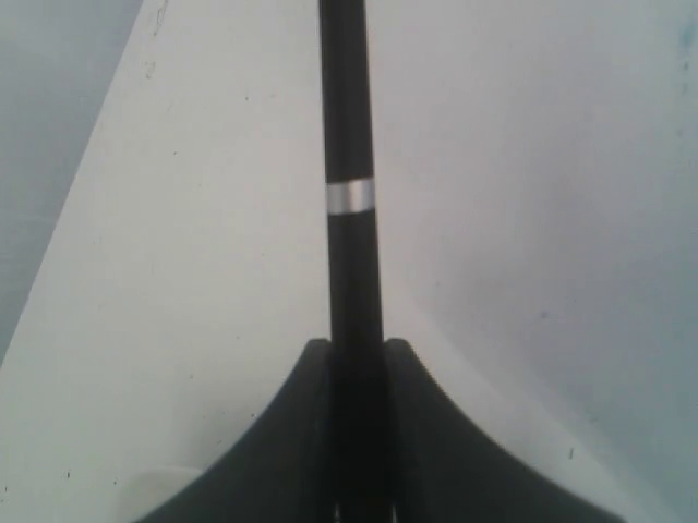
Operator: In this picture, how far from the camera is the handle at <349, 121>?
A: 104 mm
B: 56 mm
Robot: A: 104 mm
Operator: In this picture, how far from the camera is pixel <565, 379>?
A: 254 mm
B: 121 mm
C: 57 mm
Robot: B: 121 mm
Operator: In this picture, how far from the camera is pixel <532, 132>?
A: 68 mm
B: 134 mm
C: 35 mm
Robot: B: 134 mm
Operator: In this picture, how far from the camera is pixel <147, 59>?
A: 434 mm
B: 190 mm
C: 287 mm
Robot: C: 287 mm
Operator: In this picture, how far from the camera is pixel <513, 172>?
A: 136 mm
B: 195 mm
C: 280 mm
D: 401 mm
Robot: A: 136 mm
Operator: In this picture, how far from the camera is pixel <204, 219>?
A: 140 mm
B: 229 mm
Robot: B: 229 mm
